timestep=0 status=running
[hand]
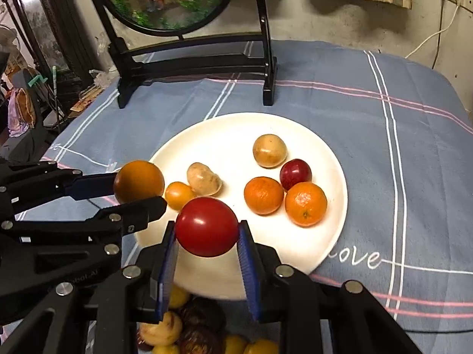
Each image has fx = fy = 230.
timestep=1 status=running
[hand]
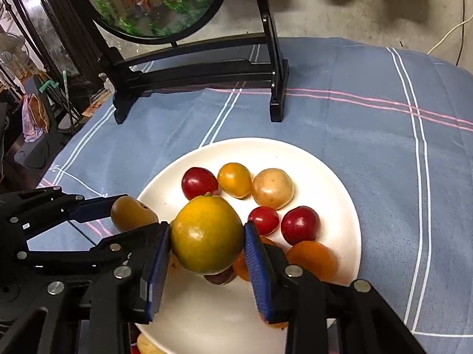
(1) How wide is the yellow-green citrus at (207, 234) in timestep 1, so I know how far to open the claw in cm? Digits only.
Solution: 3.8
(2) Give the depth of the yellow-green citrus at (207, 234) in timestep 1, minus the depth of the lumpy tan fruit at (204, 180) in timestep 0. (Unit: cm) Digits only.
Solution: -16.5
